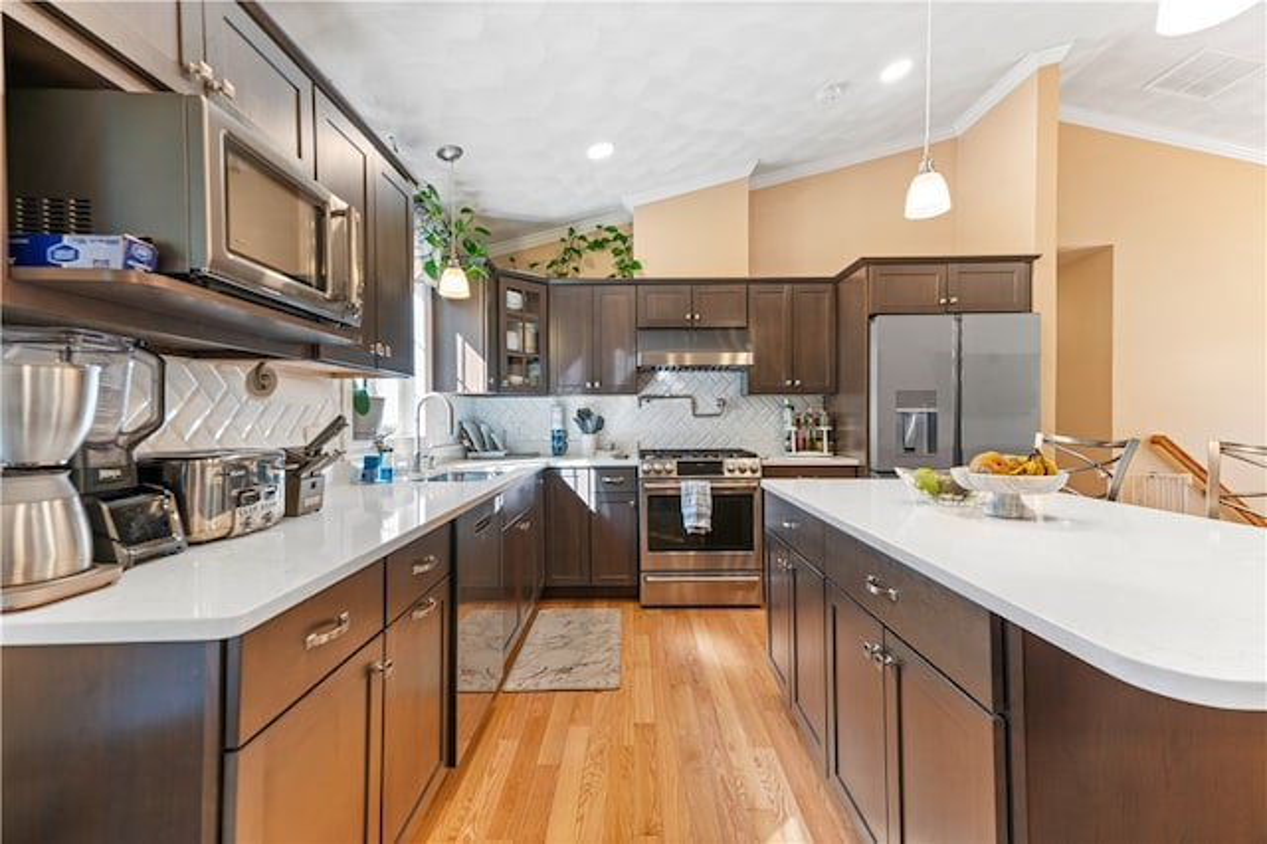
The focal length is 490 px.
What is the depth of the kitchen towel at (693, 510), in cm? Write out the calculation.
Opposite edges: (695, 479), (697, 534)
Actual span ≈ 35.5 cm
Apparent span = √((697 − 695)² + (534 − 479)²) = 55 px
Distance from the camera = focal length × actual span / apparent span = 490 × 35.5 / 55 = 316.3 cm
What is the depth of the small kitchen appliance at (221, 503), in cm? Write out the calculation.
Opposite edges: (139, 480), (285, 470)
Actual span ≈ 34.9 cm
Apparent span = √((285 − 139)² + (480 − 470)²) = 146 px
Distance from the camera = focal length × actual span / apparent span = 490 × 34.9 / 146 = 117.1 cm
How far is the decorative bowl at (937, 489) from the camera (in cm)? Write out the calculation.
Opposite edges: (902, 484), (970, 492)
Actual span ≈ 20.5 cm
Apparent span = √((970 − 902)² + (492 − 484)²) = 68 px
Distance from the camera = focal length × actual span / apparent span = 490 × 20.5 / 68 = 147.7 cm
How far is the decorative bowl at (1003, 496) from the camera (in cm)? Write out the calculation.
Opposite edges: (951, 476), (1066, 482)
Actual span ≈ 29.5 cm
Apparent span = √((1066 − 951)² + (482 − 476)²) = 115 px
Distance from the camera = focal length × actual span / apparent span = 490 × 29.5 / 115 = 125.7 cm
